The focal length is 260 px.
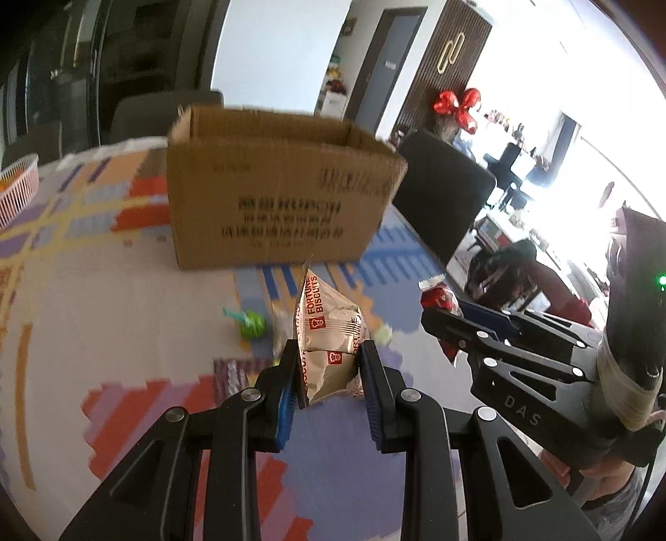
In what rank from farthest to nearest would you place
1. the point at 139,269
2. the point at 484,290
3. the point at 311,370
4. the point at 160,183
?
1. the point at 484,290
2. the point at 160,183
3. the point at 139,269
4. the point at 311,370

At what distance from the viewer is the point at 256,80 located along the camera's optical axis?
3.249 feet

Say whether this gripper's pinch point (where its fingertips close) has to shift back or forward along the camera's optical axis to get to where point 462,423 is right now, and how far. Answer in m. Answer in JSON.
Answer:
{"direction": "back", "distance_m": 0.067}

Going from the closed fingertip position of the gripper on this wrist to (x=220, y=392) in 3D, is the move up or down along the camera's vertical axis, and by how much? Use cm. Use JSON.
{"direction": "down", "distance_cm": 5.9}

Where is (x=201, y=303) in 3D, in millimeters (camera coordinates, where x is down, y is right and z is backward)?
(21, -134, -243)

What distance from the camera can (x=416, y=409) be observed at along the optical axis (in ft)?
0.22

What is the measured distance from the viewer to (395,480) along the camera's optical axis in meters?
0.18

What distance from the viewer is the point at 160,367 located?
7.36 inches

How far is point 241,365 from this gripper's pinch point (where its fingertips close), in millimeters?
117

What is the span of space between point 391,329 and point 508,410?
0.21m

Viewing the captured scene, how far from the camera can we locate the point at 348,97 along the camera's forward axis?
2882 millimetres

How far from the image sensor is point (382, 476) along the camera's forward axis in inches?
6.95

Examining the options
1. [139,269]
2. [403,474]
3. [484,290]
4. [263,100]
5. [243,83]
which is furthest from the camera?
[263,100]

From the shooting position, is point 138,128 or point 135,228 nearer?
point 135,228

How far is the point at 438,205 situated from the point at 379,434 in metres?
0.79

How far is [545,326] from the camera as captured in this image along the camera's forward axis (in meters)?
0.13

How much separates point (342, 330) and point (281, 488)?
0.513 feet

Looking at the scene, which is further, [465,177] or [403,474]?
[465,177]

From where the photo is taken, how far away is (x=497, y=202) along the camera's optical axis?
307.5 cm

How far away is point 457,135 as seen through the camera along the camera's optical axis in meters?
2.28

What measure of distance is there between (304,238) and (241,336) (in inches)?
4.88

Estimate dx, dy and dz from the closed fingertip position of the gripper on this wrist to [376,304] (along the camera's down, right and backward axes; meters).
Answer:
(-0.009, 0.057, -0.181)

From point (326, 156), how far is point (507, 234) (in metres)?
2.03

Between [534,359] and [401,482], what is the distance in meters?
0.17

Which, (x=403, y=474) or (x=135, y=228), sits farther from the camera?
(x=135, y=228)

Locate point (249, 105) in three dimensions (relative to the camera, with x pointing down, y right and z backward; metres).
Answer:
(-0.962, -0.435, -1.093)

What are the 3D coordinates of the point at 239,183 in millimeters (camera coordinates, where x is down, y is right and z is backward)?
(-87, -78, -202)
